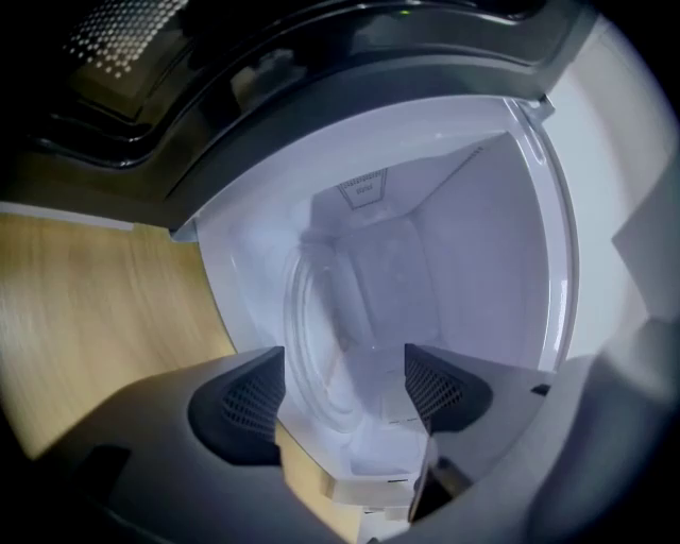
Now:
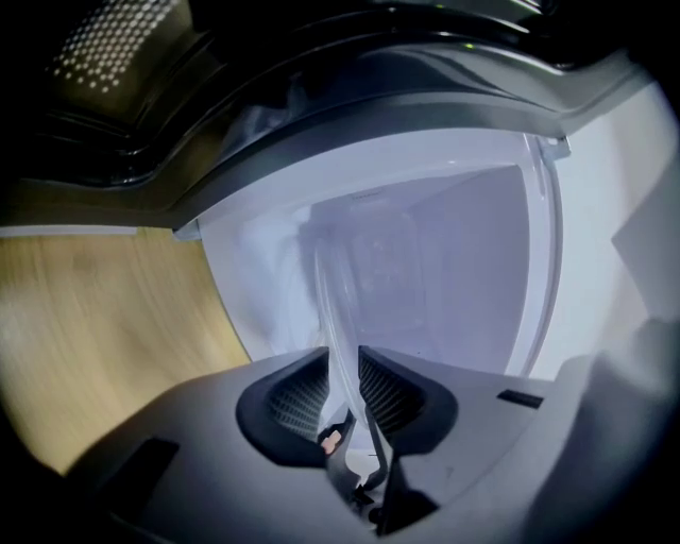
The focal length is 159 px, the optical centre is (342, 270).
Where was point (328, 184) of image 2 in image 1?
[325, 168]
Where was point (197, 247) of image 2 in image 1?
[193, 251]
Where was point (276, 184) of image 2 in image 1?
[272, 172]
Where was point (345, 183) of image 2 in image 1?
[342, 166]
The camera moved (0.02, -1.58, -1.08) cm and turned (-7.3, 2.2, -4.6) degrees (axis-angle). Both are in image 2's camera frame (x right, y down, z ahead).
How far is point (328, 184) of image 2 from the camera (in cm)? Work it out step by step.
Same point in image 1: (325, 168)
Lens distortion: too large to triangulate
Depth by eye ≈ 7.3 cm
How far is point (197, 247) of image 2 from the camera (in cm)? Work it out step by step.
Same point in image 1: (193, 251)
Lens distortion: too large to triangulate
Depth by eye ≈ 9.7 cm
